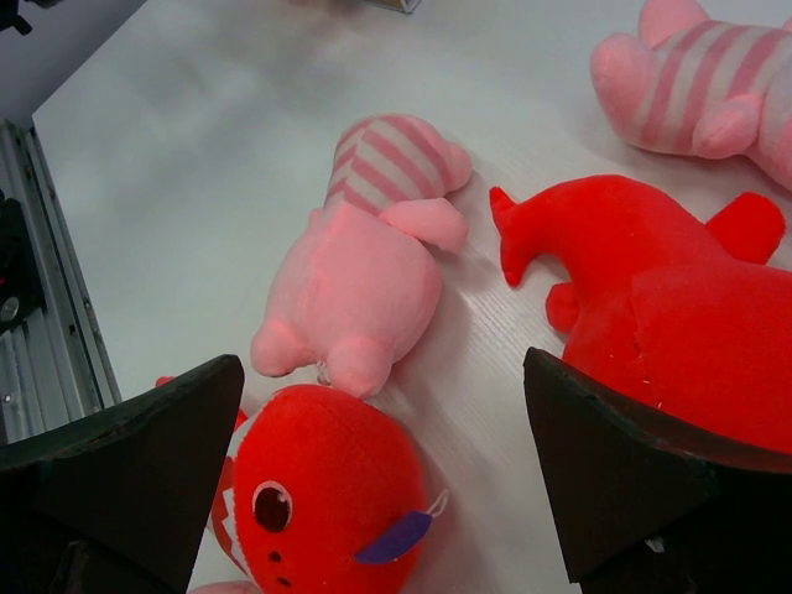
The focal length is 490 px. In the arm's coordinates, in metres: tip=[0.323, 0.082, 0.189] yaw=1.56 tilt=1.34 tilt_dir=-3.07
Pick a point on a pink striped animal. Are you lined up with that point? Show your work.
Pink striped animal: pixel (699, 87)
Spot straight below the gripper: (490, 446)
Gap right in the picture ≈ 0.140 m
Gap up in the picture ≈ 0.162 m
Picture right, in the arm's axes = (cos(yaw), sin(yaw)) = (cos(1.56), sin(1.56)) = (0.011, 1.000)
Picture up, in the arm's axes = (-sin(yaw), cos(yaw)) = (-1.000, 0.011)
Move = gap right × picture right + gap up × picture up = 0.140 × (0.011, 1.000) + 0.162 × (-1.000, 0.011) = (-0.160, 0.142) m
New position = tip + move = (0.323, 0.082) + (-0.160, 0.142) = (0.163, 0.224) m
Length of the move = √((-0.160)² + 0.142²) = 0.214 m
Lined up (within 0.02 m)? 0.214 ≥ 0.02, so no
